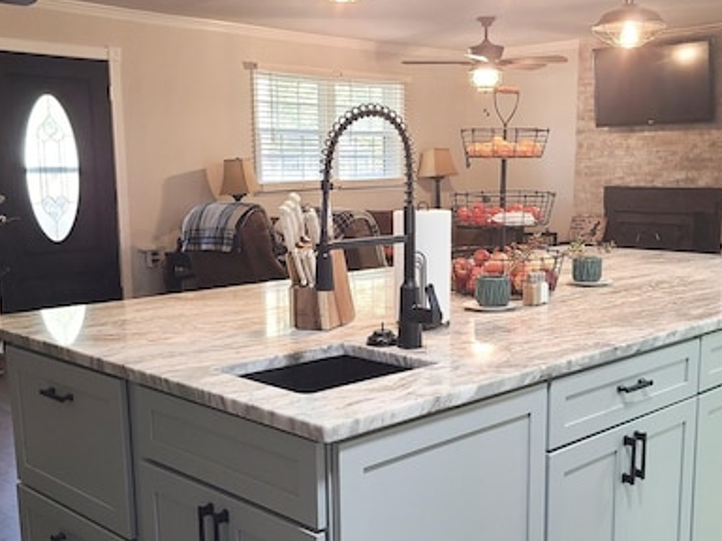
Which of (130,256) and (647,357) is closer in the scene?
(647,357)

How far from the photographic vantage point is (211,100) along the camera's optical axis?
24.3ft

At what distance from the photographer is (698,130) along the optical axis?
7536 millimetres

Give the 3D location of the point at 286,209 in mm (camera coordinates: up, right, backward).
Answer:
(153, -187, -2248)

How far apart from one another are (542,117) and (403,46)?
156 centimetres

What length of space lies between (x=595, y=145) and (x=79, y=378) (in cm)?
711

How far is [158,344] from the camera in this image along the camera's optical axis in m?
2.06

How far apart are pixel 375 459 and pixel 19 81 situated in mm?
5671

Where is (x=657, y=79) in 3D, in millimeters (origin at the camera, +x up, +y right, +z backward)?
(1650, 2570, -7609)

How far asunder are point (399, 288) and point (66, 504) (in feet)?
3.23

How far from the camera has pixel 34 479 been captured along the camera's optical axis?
7.50 ft

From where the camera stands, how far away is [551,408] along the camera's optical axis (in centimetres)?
185

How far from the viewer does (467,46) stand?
8.84m

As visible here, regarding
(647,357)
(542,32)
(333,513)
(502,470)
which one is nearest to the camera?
(333,513)

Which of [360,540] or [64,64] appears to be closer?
[360,540]

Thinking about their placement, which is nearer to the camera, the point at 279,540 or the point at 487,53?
the point at 279,540

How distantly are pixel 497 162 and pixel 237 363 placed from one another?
8.08 metres

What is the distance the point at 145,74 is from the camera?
22.9 ft

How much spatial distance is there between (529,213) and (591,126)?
576 cm

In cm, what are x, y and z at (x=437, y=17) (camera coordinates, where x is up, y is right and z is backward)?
(199, 61, -706)

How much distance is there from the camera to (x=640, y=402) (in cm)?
208

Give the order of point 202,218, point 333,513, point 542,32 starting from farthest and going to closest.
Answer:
point 542,32, point 202,218, point 333,513

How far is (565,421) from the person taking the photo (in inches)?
74.2
